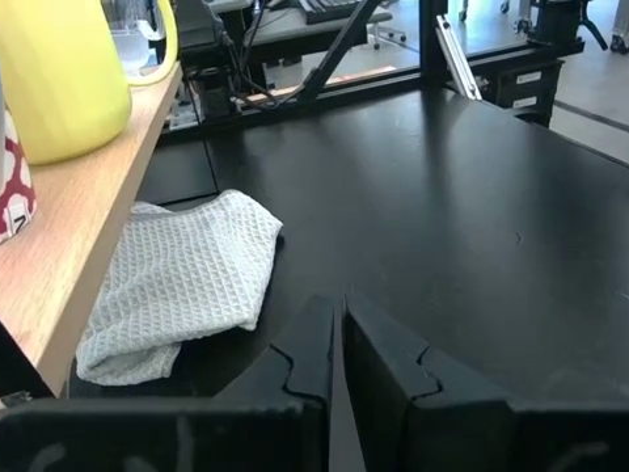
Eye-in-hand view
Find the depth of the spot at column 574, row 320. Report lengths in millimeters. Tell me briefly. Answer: Somewhere near 257 mm.
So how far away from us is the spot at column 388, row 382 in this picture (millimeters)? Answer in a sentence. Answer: The depth is 68 mm.
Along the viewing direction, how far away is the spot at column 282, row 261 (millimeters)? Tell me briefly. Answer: Roughly 354 mm from the viewpoint.
